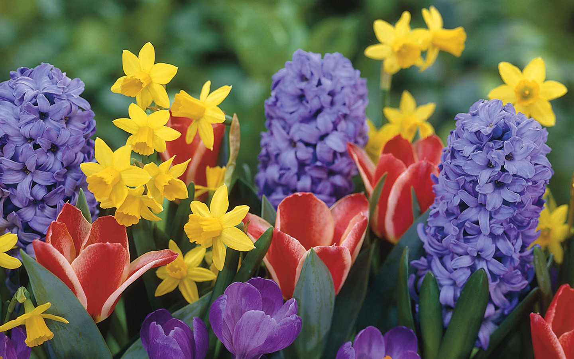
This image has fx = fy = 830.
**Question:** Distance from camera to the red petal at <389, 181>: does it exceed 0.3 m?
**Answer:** yes

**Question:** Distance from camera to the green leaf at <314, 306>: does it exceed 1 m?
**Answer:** no

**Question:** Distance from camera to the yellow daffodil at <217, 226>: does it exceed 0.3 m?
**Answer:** yes

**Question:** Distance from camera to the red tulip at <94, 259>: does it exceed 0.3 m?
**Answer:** yes

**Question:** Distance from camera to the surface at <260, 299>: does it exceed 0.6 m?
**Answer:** no

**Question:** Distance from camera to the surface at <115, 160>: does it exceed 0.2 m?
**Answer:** yes

